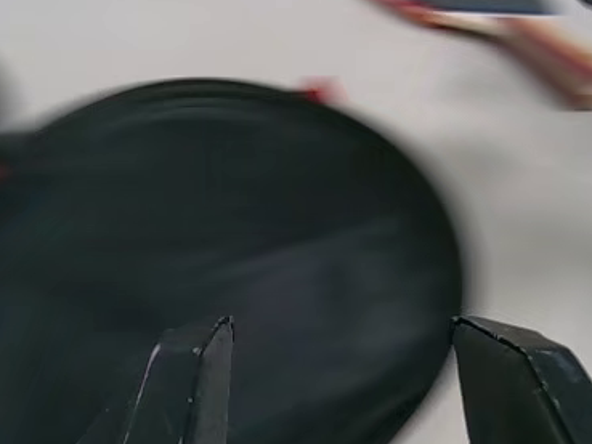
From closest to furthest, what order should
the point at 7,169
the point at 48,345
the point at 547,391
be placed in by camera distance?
the point at 547,391 → the point at 48,345 → the point at 7,169

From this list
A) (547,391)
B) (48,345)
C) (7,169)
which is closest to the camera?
(547,391)

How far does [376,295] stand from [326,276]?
1.8cm

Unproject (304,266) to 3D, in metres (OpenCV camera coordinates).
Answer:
(0.003, 0.016, 0.220)

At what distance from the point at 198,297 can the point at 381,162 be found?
115mm

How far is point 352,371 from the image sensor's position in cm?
19.2

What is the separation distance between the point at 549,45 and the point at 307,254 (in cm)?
27.9

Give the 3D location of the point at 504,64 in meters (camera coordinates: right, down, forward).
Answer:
(0.138, -0.103, 0.434)

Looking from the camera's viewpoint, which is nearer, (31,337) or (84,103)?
(31,337)

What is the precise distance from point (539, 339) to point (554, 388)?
14 millimetres

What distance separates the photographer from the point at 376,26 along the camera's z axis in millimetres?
433

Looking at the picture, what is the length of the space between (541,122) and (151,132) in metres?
0.234

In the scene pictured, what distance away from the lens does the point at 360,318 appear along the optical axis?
0.209 m

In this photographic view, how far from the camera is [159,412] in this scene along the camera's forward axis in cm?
6.8

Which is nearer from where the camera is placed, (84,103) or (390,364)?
(390,364)

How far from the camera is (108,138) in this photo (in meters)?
0.252

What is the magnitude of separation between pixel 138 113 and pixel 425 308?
143 mm

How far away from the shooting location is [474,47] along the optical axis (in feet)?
1.465

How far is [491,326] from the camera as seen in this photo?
3.90 inches

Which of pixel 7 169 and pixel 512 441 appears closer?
pixel 512 441

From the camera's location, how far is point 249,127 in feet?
0.921

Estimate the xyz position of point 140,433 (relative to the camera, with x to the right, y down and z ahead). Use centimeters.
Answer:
(-1.7, 2.3, 6.6)

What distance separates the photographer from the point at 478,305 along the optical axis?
0.241m
